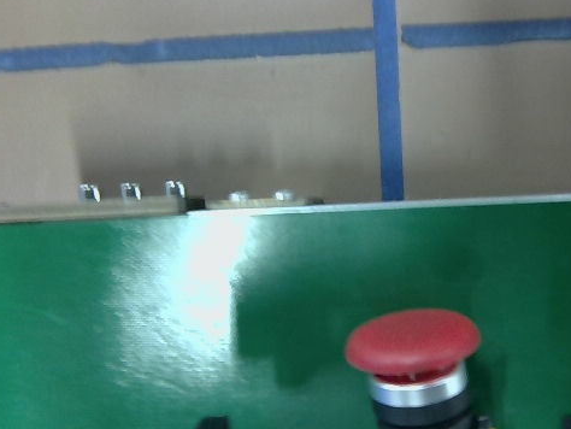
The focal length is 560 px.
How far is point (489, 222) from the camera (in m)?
0.182
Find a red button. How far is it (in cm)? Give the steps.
Position in the image: (419, 341)
Edge pixels: (346, 350), (480, 337)
Size in the image = √((480 - 346)² + (350 - 337)²) = 135 px
Physical size ≈ 4.2 cm
Distance = focal length · physical size / size in the image = 560 · 4.2 / 135 = 17.4 cm
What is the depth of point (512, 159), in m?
0.247
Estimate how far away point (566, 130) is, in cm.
24.6
